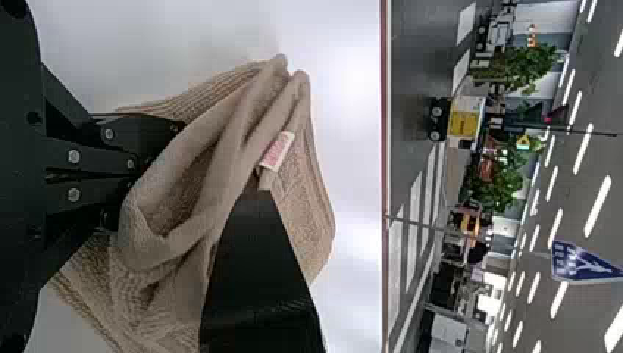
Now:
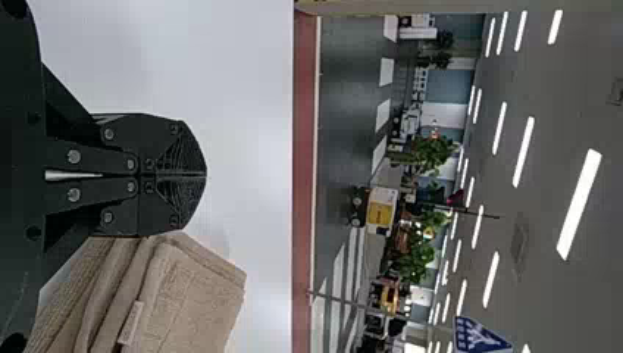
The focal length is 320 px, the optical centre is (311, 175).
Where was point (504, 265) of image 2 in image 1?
[617, 190]
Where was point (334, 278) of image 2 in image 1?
[411, 205]
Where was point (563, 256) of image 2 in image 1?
out of view
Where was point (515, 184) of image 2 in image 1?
out of view
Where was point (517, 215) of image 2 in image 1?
out of view
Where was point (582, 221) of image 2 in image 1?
out of view
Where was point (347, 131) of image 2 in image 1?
[425, 43]
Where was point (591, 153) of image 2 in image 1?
out of view
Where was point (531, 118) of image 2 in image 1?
out of view
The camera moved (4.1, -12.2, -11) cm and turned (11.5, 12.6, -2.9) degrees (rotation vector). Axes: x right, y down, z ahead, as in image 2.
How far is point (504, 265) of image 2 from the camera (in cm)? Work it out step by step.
In image 1: (617, 190)
Lens distortion: small
With the camera's turn undone = (617, 190) rotated by (-11.5, -12.6, 2.9) degrees = (509, 260)
Disparity in x = 509 - 504 = 5 px, too small to triangulate
Depth ~ 573.5 cm
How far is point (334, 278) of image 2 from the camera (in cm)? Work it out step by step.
In image 1: (411, 205)
Lens distortion: small
With the camera's turn undone = (411, 205) rotated by (-11.5, -12.6, 2.9) degrees = (337, 273)
Disparity in y = 273 - 278 = -5 px, too small to triangulate
Depth ~ 486.2 cm
